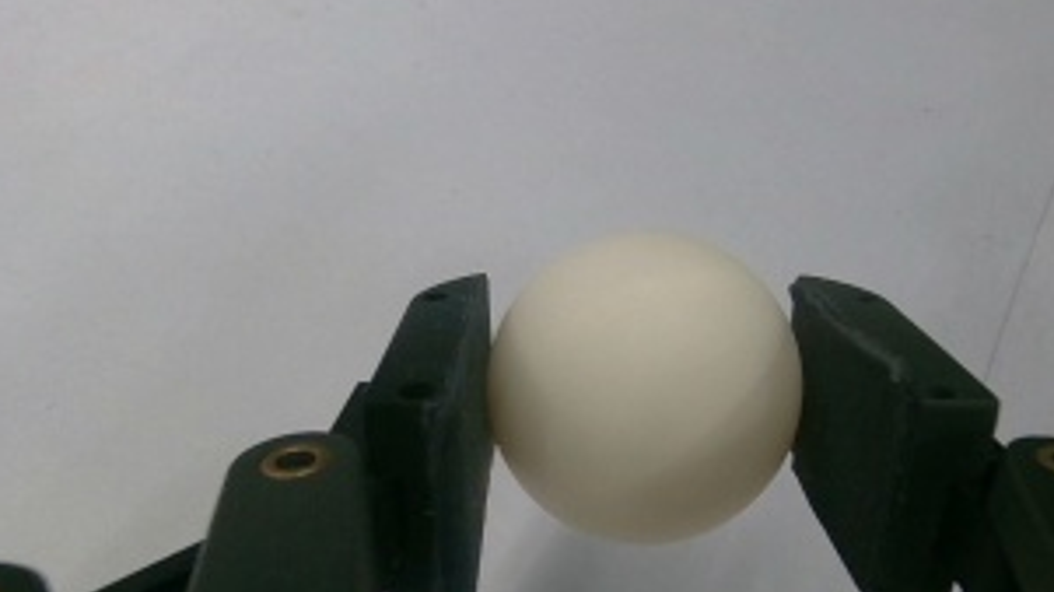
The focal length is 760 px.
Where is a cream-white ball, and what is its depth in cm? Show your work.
Position in the image: (646, 390)
Opposite edges: (646, 232), (646, 541)
Size in the image = 541 - 232 = 309 px
Physical size ≈ 4.4 cm
Distance from the camera = focal length × physical size / size in the image = 760 × 4.4 / 309 = 10.8 cm
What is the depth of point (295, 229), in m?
0.182
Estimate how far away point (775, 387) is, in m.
0.104
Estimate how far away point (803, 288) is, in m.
0.111
